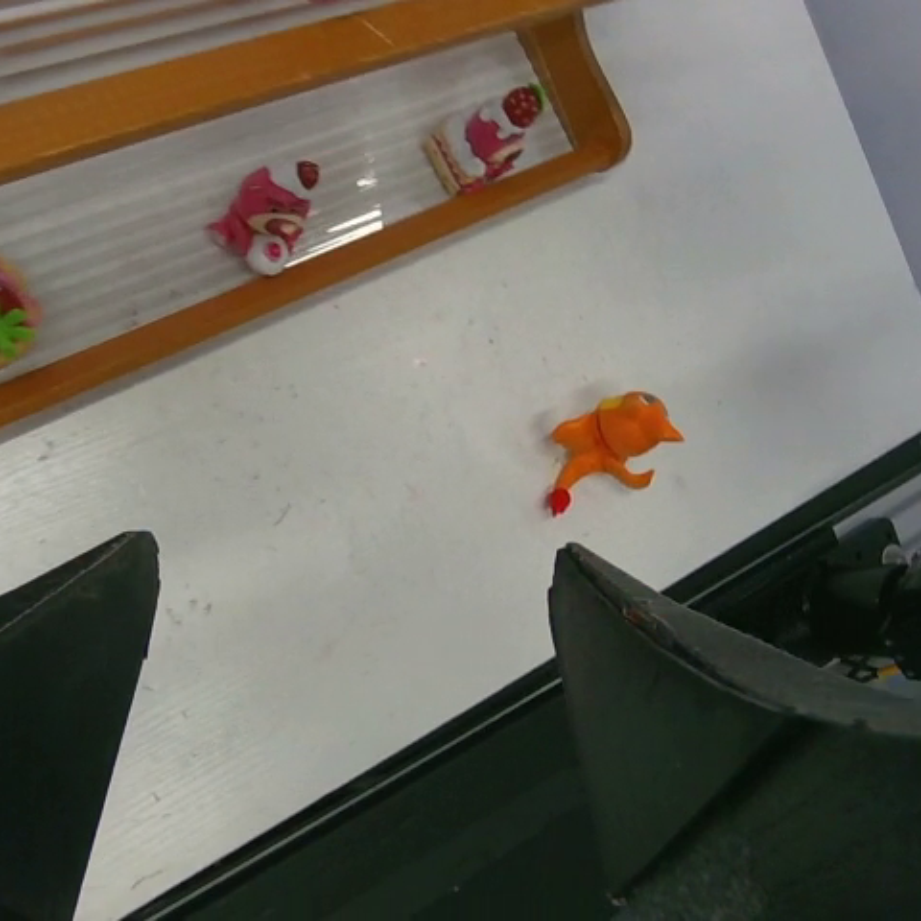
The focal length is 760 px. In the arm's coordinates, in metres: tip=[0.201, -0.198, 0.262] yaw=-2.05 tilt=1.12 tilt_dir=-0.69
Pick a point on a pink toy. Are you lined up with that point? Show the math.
Pink toy: pixel (261, 225)
Going straight down, the gripper lands at: (171, 587)
Error right in the picture ~ 0.025 m
Error up in the picture ~ 0.174 m
Picture right, in the arm's axes = (cos(yaw), sin(yaw)) = (cos(-2.05), sin(-2.05)) = (-0.461, -0.887)
Picture up, in the arm's axes = (-sin(yaw), cos(yaw)) = (0.887, -0.461)
Move = error right * picture right + error up * picture up = 0.025 * (-0.461, -0.887) + 0.174 * (0.887, -0.461) = (0.143, -0.102) m
New position = tip + move = (0.201, -0.198) + (0.143, -0.102) = (0.344, -0.300) m
Length of the move = sqrt(0.143**2 + (-0.102)**2) = 0.176 m
Lined up (within 0.02 m)? 0.176 >= 0.02, so no
